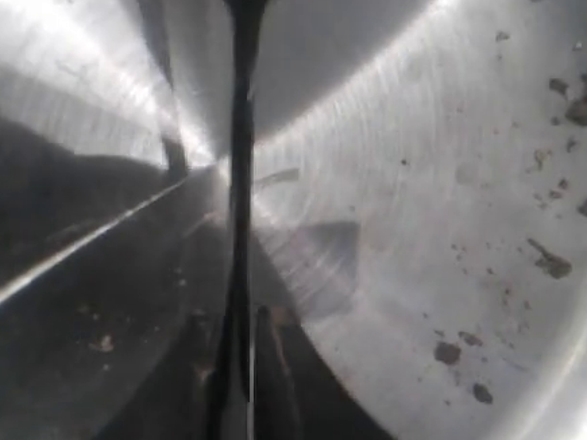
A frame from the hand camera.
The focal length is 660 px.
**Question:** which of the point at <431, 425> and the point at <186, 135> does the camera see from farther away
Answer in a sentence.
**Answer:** Ranking the point at <431, 425> and the point at <186, 135> by depth, the farther comes out as the point at <431, 425>.

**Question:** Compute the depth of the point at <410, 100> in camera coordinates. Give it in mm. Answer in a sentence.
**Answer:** From the viewpoint of this photo, the point at <410, 100> is 127 mm away.

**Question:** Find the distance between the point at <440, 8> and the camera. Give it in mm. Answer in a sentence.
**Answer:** The range from the camera to the point at <440, 8> is 124 mm.

